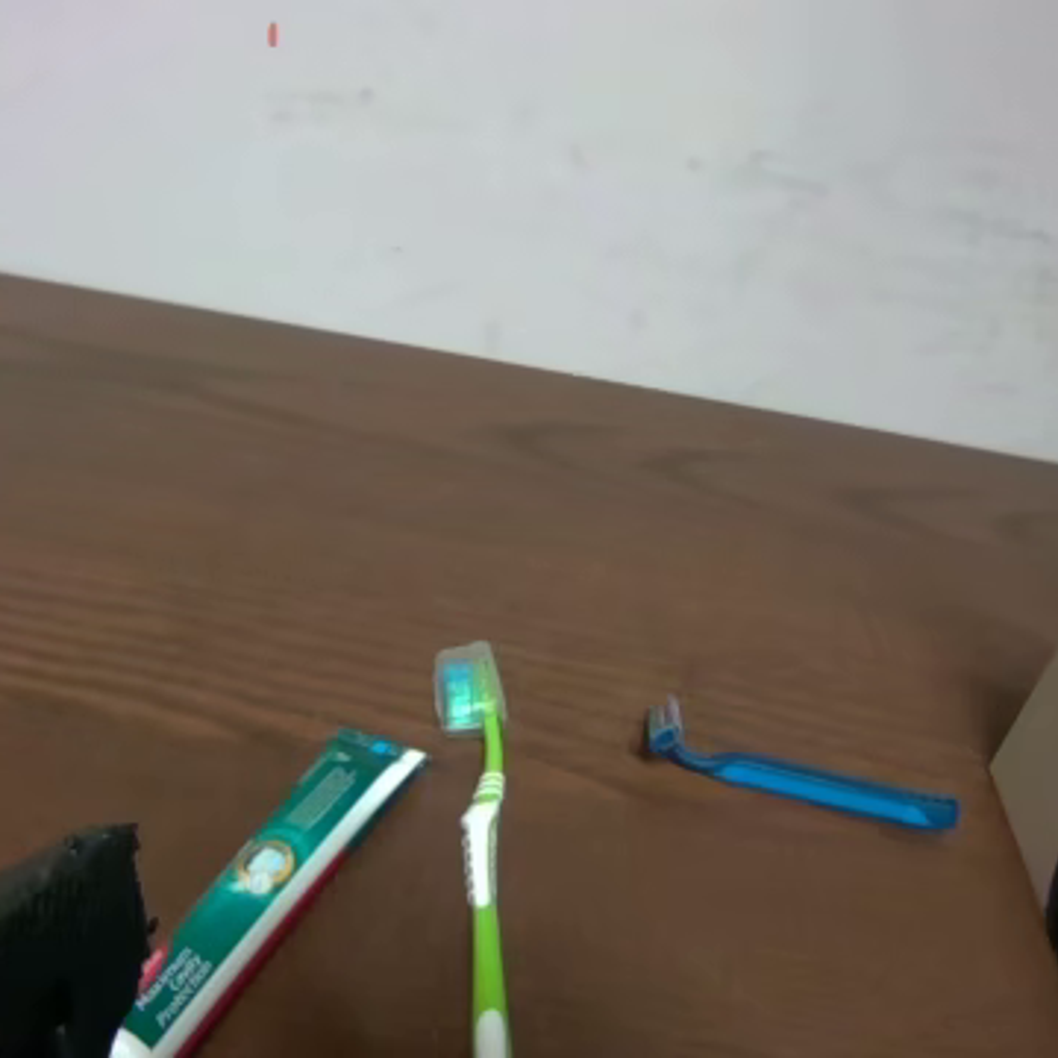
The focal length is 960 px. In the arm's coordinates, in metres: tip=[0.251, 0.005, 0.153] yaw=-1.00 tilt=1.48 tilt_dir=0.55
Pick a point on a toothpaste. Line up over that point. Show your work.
Toothpaste: at (283, 880)
Spot straight below the gripper: below the image
Offset right in the image ≈ -0.051 m
Offset up in the image ≈ 0.105 m
Image right, in the arm's axes = (cos(yaw), sin(yaw)) = (cos(-1.00), sin(-1.00)) = (0.540, -0.841)
Image up, in the arm's axes = (-sin(yaw), cos(yaw)) = (0.841, 0.540)
Move = offset right × image right + offset up × image up = -0.051 × (0.540, -0.841) + 0.105 × (0.841, 0.540) = (0.061, 0.100) m
Target = tip + move = (0.251, 0.005) + (0.061, 0.100) = (0.312, 0.105) m
Length of the move = √(0.061² + 0.100²) = 0.117 m
Lined up already (within 0.02 m)? 0.117 ≥ 0.02, so no
